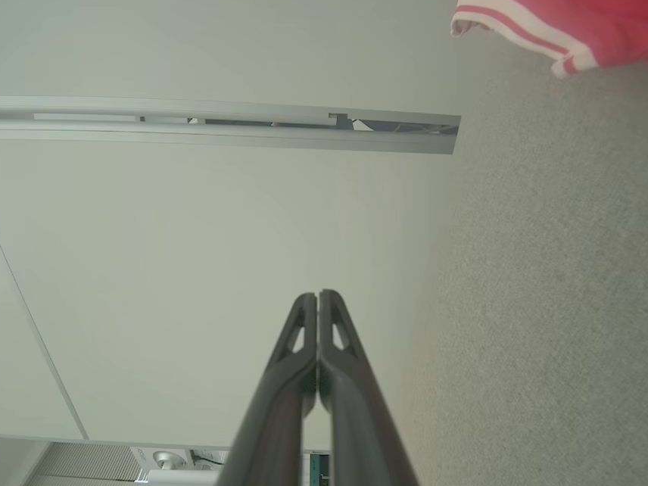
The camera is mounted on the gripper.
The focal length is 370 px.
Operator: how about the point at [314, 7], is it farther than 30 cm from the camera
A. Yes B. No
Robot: A.
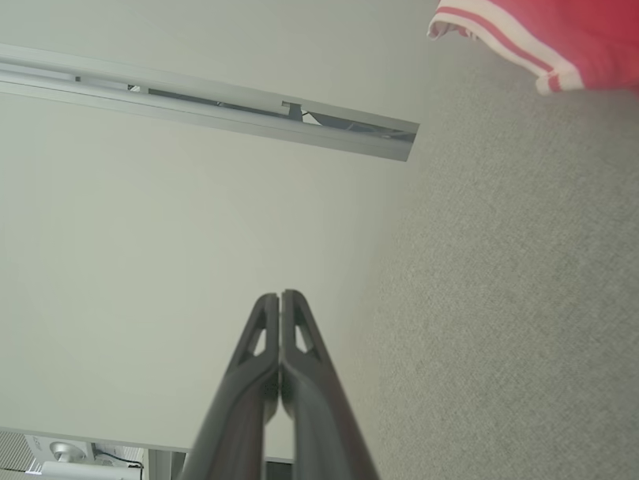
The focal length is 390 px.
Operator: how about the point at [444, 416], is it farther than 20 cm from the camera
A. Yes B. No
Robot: A.
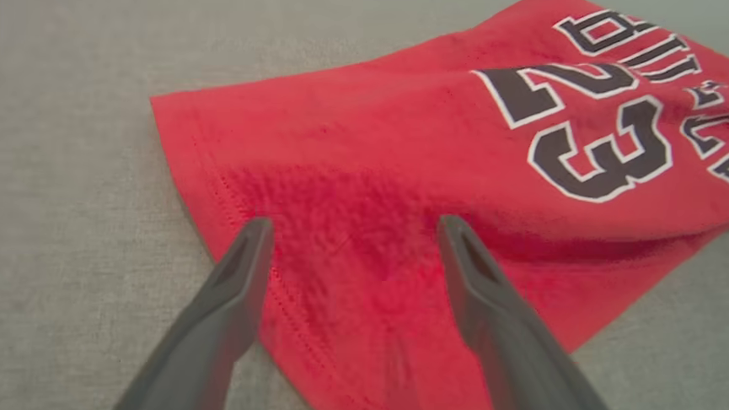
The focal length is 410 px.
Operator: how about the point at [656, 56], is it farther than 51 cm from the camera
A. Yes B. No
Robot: B.
